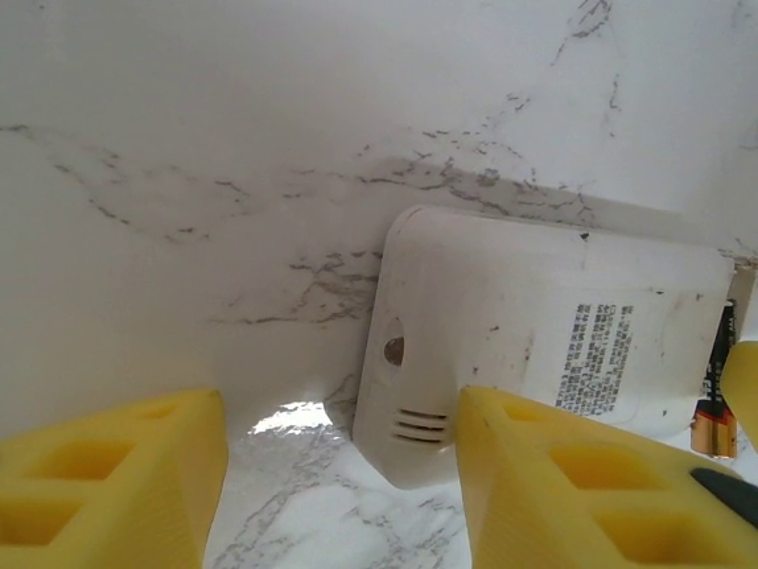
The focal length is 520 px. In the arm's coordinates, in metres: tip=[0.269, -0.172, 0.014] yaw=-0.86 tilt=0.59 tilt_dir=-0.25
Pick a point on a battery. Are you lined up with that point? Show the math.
Battery: pixel (715, 424)
Spot straight below the gripper: (323, 397)
Error right in the image ~ 0.112 m
Error up in the image ~ -0.028 m
Image right, in the arm's axes = (cos(yaw), sin(yaw)) = (cos(-0.86), sin(-0.86)) = (0.652, -0.758)
Image up, in the arm's axes = (-sin(yaw), cos(yaw)) = (0.758, 0.652)
Move = error right * image right + error up * image up = 0.112 * (0.652, -0.758) + (-0.028) * (0.758, 0.652) = (0.052, -0.103) m
Goal = tip + move = (0.269, -0.172) + (0.052, -0.103) = (0.321, -0.275) m
Distance to move = sqrt(0.052**2 + (-0.103)**2) = 0.115 m
Lined up (within 0.02 m)? 0.115 >= 0.02, so no
